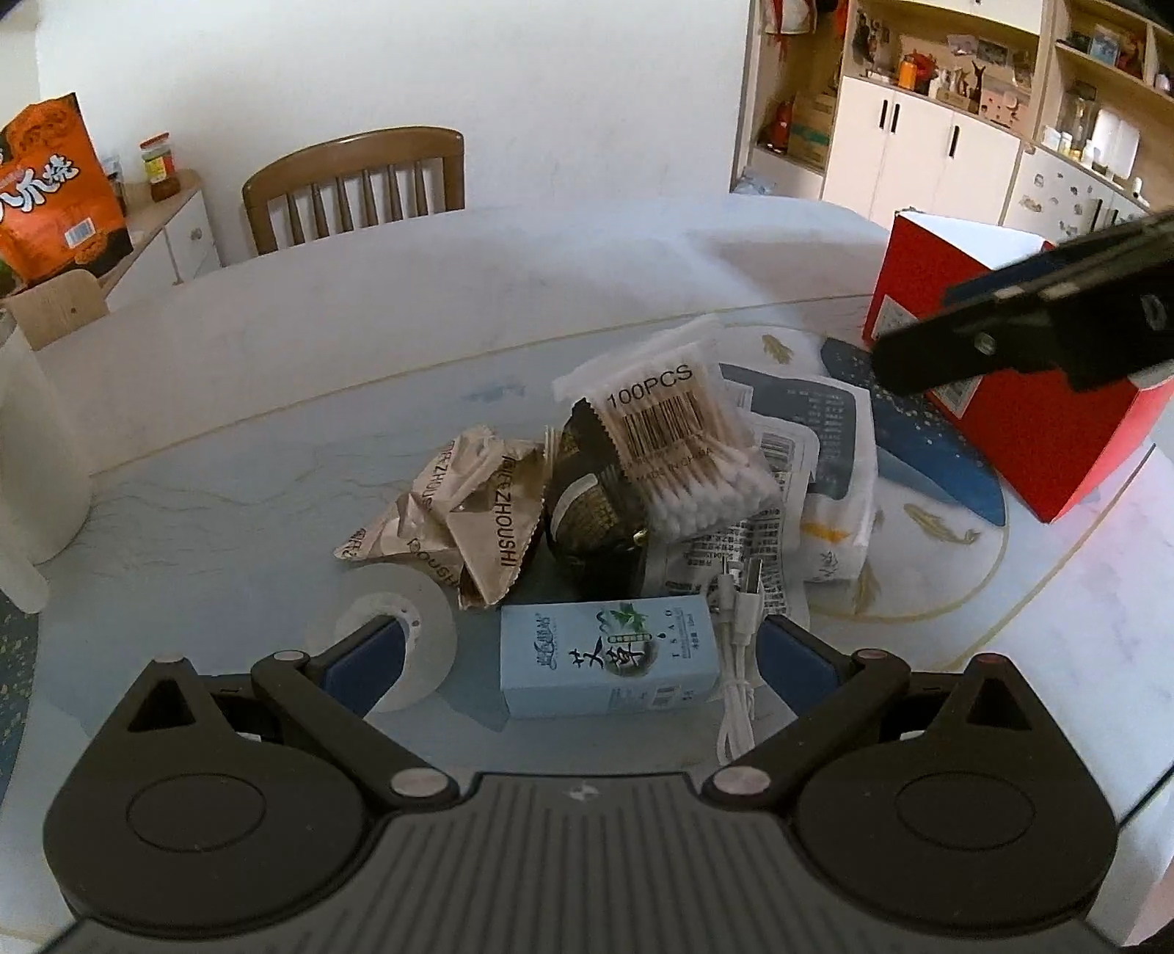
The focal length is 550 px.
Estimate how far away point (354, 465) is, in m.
0.28
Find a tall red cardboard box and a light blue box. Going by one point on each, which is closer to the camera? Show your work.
Tall red cardboard box: at (1049, 439), depth ≈ 23.6 cm
Light blue box: at (642, 654), depth ≈ 17.1 cm
Depths: 17.1 < 23.6
Closer to the camera: light blue box
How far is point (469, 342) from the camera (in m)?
0.37
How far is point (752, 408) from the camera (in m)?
0.24
